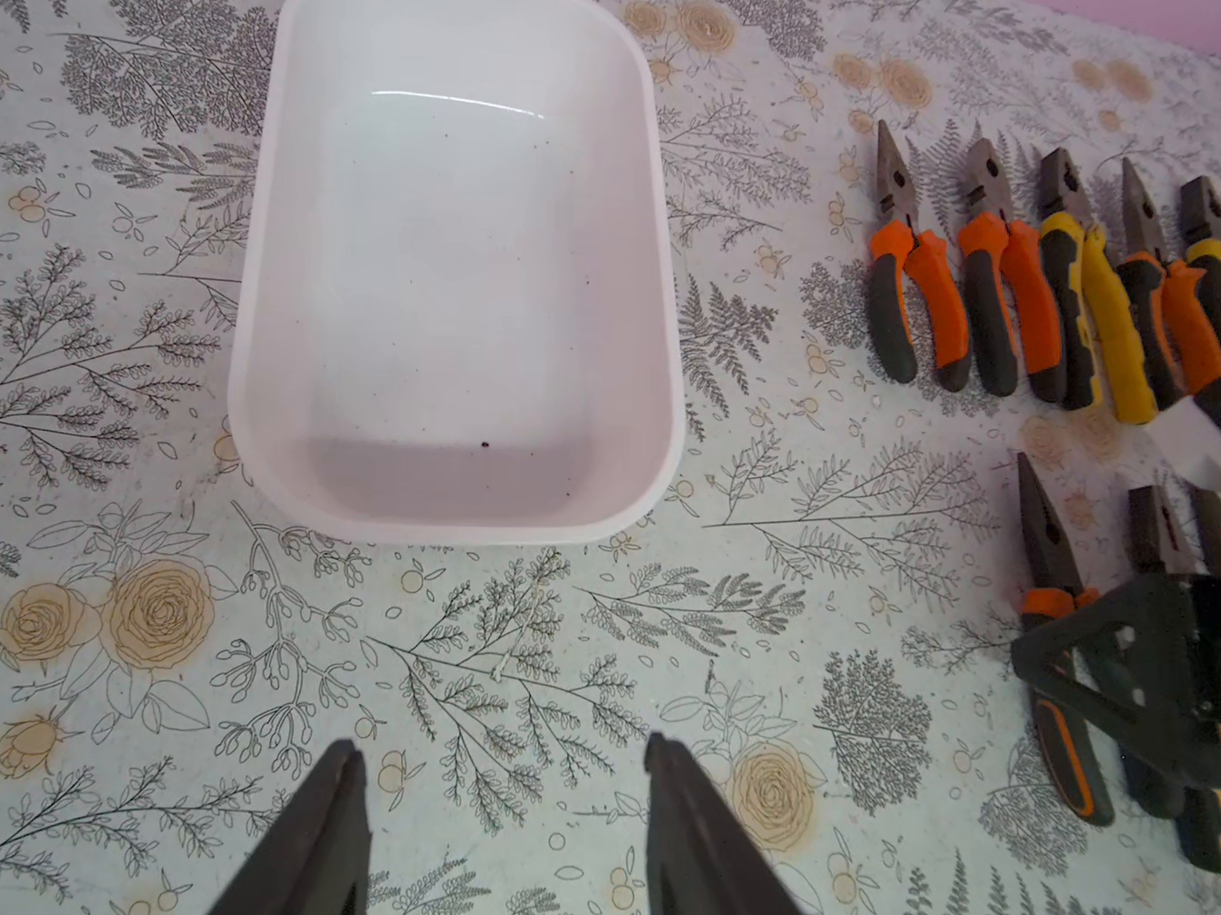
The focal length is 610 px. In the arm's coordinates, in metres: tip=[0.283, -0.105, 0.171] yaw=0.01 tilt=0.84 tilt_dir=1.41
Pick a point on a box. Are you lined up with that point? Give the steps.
Box: pixel (446, 482)
Spot straight below the gripper: (448, 699)
Offset right in the image ≈ -0.004 m
Offset up in the image ≈ 0.080 m
Image right, in the arm's axes = (cos(yaw), sin(yaw)) = (cos(0.01), sin(0.01)) = (1.000, 0.010)
Image up, in the arm's axes = (-sin(yaw), cos(yaw)) = (-0.010, 1.000)
Move = offset right × image right + offset up × image up = -0.004 × (1.000, 0.010) + 0.080 × (-0.010, 1.000) = (-0.005, 0.080) m
Target = tip + move = (0.283, -0.105) + (-0.005, 0.080) = (0.278, -0.025) m
Length of the move = √((-0.005)² + 0.080²) = 0.080 m
Lined up (within 0.02 m)? 0.080 ≥ 0.02, so no
